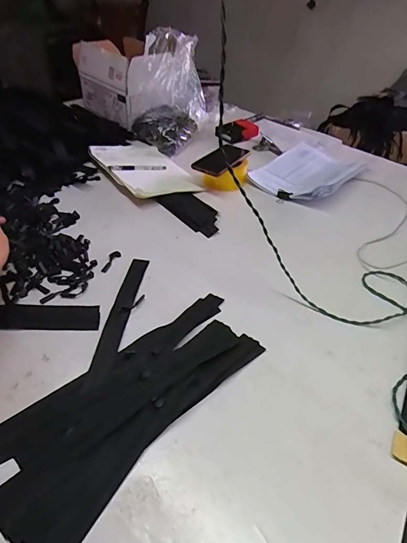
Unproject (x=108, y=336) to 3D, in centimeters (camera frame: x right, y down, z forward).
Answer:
(-13.7, 9.5, 54.5)

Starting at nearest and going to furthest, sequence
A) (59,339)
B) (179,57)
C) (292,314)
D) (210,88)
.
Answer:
(59,339), (292,314), (179,57), (210,88)

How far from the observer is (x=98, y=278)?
640 millimetres

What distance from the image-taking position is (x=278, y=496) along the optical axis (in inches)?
15.68

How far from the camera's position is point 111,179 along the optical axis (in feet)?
2.877

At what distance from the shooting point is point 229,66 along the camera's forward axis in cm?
211.1

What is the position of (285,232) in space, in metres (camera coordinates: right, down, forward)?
(0.159, -0.076, 0.732)

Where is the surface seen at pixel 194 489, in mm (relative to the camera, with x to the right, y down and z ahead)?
(-10, 233, 401)

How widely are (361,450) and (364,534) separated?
0.285 feet

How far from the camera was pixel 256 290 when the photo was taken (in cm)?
63.4

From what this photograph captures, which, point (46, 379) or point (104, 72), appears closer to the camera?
point (46, 379)

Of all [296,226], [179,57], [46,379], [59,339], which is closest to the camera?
[46,379]

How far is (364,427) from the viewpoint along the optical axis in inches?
18.25

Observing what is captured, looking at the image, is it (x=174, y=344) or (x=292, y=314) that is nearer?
(x=174, y=344)

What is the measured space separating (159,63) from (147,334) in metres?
0.847

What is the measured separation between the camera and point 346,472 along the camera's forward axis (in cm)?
42.0

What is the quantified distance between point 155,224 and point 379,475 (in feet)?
1.830

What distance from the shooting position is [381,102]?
170.2 centimetres

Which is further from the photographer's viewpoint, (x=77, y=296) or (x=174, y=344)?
(x=77, y=296)

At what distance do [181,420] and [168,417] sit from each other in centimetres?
1.7

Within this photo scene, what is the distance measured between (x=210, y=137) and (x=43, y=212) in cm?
56.4

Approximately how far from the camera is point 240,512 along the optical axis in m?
0.387

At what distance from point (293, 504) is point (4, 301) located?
481 millimetres
